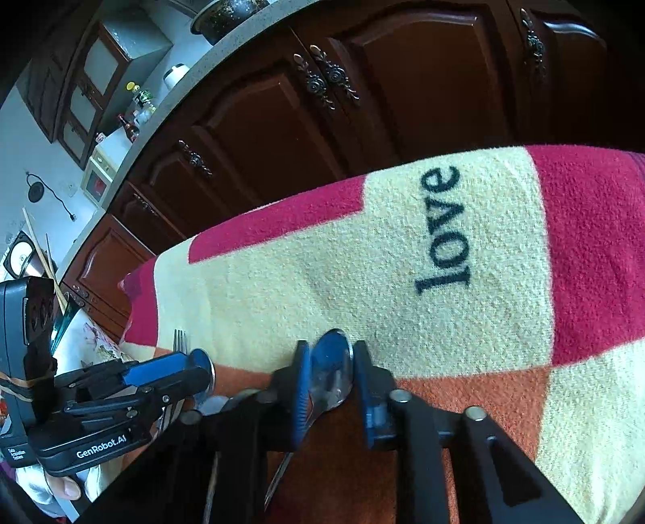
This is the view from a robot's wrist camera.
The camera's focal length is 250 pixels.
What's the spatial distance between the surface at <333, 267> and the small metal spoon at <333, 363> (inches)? The distance from the surface at <333, 267> to the small metal spoon at <333, 363> is 1.9 in.
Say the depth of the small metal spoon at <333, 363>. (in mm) In this image, the depth of the small metal spoon at <333, 363> is roughly 121 mm.
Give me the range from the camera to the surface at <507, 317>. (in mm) In camera coordinates, the surface at <507, 317> has a depth of 80 mm.
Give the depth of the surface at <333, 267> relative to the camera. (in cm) The surface at <333, 267> has a depth from the camera of 12.6 cm.
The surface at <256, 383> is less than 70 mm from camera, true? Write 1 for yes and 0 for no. 0
